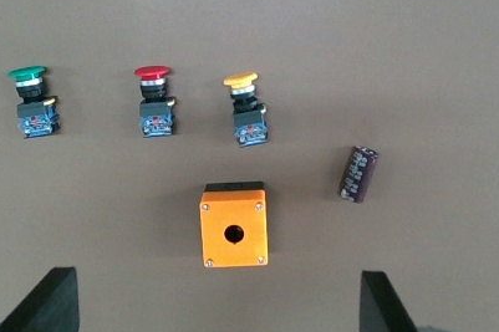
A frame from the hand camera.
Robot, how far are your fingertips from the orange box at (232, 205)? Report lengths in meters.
Around 0.364 meters, I'd say.
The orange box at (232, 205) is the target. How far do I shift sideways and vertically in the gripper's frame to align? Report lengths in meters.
In the gripper frame, pointing the fingers straight at the orange box at (232, 205) calls for a shift of 0.012 meters left and 0.089 meters down.
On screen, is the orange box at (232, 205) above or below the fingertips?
In the image, the orange box at (232, 205) is above the fingertips.
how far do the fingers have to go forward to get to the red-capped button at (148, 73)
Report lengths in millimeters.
Around 382 millimeters to go.
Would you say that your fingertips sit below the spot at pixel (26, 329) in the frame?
No.
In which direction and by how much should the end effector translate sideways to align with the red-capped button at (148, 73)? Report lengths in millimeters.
Roughly 105 millimeters left for the red-capped button at (148, 73).
